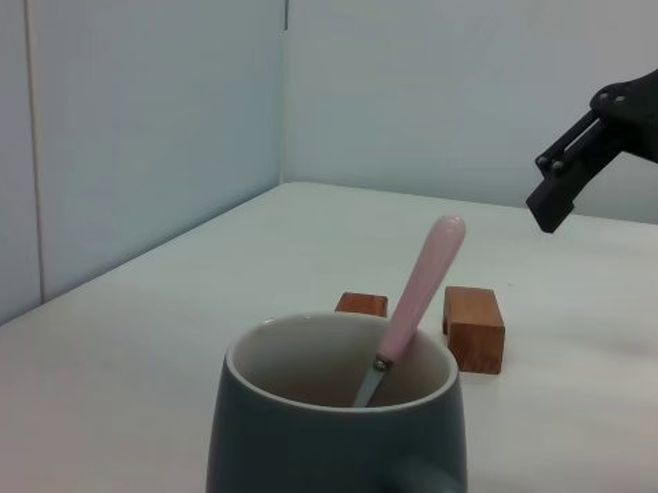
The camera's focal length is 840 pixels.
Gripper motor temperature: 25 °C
So how far away from us is the grey cup located at (328, 473) in this picture? Answer in cm. Leave out the unit.
=> 25
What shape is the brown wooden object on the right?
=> It is a rectangular block.
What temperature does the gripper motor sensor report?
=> 25 °C
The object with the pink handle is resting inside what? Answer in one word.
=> Cup
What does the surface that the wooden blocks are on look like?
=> It is a plain, flat white surface.
